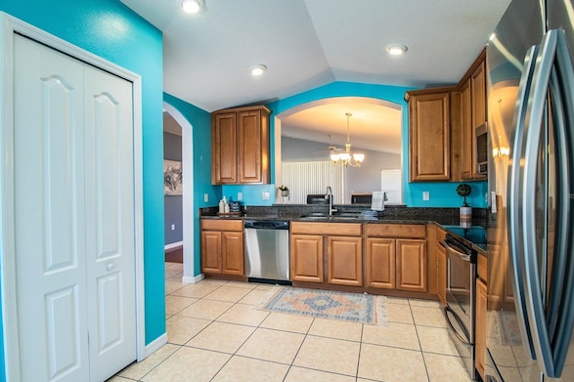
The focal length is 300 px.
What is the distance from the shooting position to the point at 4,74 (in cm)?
137

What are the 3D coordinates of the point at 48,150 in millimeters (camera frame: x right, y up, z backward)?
(-1254, 209, -1558)

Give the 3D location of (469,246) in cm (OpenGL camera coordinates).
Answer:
(118, -36, -190)

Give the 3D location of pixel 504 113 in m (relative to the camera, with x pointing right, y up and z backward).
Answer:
(0.67, 0.24, -0.92)

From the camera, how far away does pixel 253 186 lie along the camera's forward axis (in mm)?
4423

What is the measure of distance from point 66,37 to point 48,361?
1.76m

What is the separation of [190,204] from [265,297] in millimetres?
1584

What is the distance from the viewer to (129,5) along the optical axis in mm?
2034

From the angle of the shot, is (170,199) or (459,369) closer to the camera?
(459,369)

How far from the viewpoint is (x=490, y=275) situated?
107cm

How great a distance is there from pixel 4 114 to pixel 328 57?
2704 mm

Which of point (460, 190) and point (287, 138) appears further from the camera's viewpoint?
point (287, 138)

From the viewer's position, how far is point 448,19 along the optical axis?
2173 mm

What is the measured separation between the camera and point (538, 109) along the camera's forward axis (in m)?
0.63

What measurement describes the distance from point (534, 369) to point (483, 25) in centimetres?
236

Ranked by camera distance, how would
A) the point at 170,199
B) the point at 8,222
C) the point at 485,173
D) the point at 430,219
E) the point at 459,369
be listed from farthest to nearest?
the point at 170,199 → the point at 430,219 → the point at 485,173 → the point at 459,369 → the point at 8,222

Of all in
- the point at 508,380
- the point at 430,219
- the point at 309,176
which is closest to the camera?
the point at 508,380

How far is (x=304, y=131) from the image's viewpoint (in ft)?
25.3

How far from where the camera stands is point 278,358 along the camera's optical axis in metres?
2.13

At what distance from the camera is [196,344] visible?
2.33 metres

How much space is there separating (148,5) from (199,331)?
2542mm

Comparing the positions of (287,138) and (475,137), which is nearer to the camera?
(475,137)

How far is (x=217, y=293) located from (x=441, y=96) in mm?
3385
